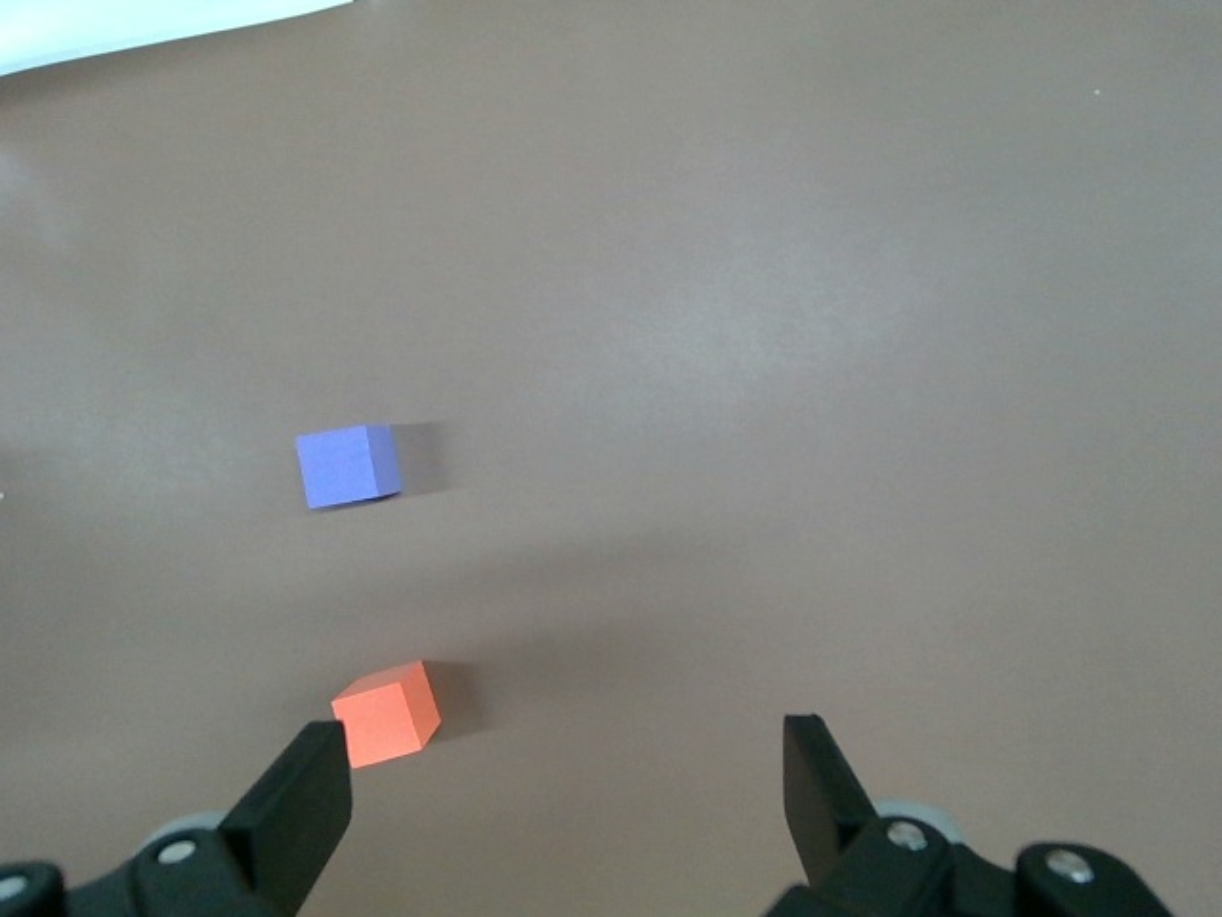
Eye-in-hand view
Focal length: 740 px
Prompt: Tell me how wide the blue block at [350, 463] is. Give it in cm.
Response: 7.5 cm.

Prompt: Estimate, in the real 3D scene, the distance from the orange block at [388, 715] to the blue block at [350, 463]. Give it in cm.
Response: 21.0 cm.

